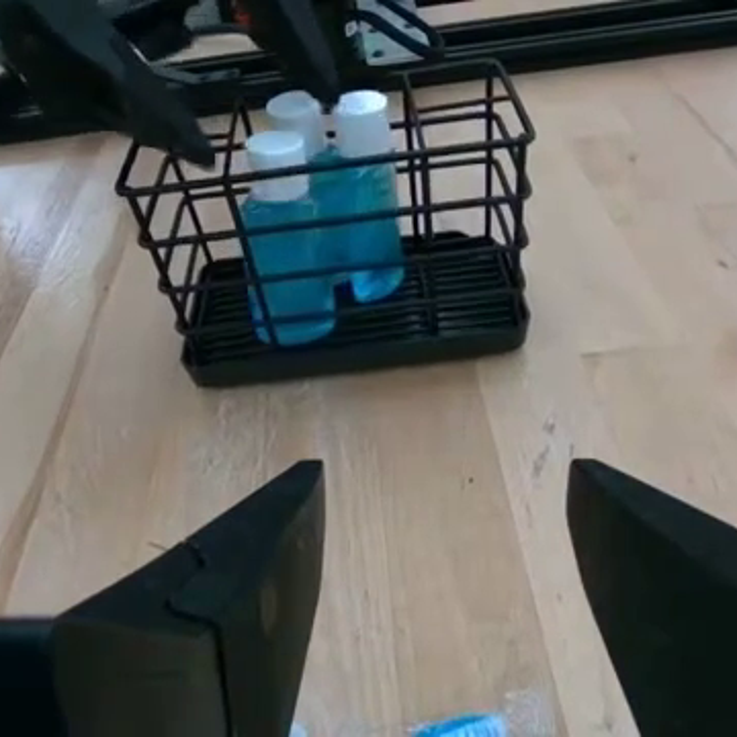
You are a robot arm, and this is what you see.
the white cap at pixel x=363, y=105 left/right of gripper: Left
the white cap at pixel x=363, y=105 vertical offset from gripper line, tool frame: Up 6.3 centimetres
depth reading for the small blue bottle at pixel x=285, y=252: 25.8 centimetres
lateral and vertical end effector move to the small blue bottle at pixel x=285, y=252: Left 4.9 centimetres, up 0.9 centimetres
approach-axis distance from the jaw tips to the white cap at pixel x=363, y=105: 18.4 centimetres
